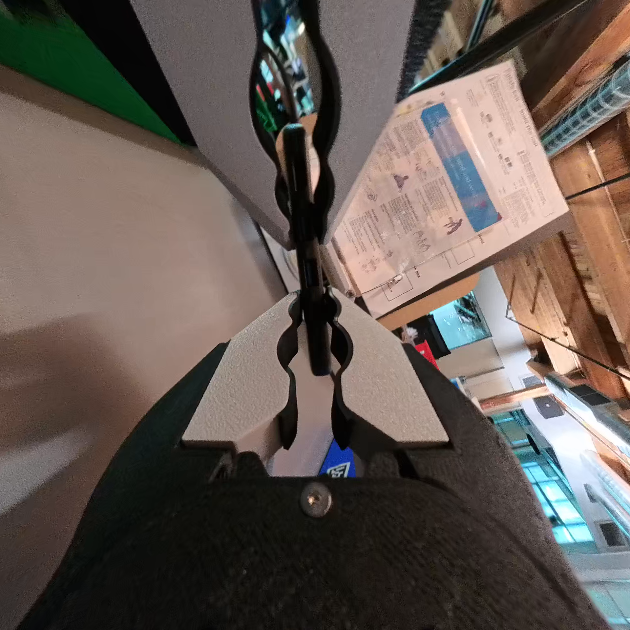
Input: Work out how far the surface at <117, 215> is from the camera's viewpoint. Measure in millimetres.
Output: 209 mm
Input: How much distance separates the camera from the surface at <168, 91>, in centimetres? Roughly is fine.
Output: 7 cm
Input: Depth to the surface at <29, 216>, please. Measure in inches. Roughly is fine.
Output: 6 in
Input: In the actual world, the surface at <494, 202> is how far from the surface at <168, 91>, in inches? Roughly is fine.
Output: 20 in
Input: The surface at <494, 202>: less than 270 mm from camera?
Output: nope
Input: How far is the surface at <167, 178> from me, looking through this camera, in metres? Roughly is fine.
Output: 0.28 m
